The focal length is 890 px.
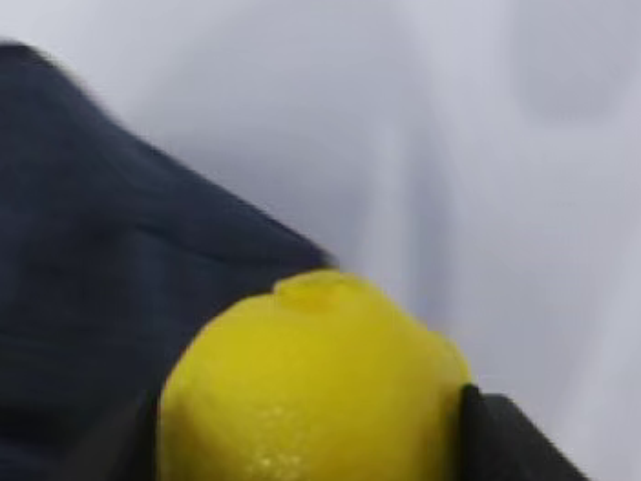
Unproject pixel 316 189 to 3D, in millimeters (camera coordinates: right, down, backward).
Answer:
(-1, -18, -322)

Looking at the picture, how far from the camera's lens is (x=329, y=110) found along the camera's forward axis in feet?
1.069

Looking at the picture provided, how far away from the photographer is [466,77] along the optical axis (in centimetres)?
31.1

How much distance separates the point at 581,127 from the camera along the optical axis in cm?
29.5

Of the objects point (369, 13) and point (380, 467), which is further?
point (369, 13)

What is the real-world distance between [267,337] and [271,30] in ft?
0.808

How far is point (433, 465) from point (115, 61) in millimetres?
288

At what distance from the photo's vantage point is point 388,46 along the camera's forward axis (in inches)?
12.69

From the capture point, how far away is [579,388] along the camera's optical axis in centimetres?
28.2

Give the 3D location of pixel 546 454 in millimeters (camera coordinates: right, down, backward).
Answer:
(25, 24, -98)

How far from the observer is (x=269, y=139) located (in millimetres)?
331

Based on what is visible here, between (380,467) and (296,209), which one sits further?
(296,209)

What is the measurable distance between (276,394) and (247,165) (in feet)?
0.765

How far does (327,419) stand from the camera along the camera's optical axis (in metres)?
0.103

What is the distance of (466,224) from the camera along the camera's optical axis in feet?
0.992

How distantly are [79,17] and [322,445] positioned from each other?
0.308 metres

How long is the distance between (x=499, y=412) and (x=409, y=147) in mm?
212

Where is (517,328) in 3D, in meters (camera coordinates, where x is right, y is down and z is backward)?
(0.064, 0.029, -0.291)

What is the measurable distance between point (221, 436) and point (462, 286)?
204 millimetres

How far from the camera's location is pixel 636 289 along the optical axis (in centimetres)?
28.1
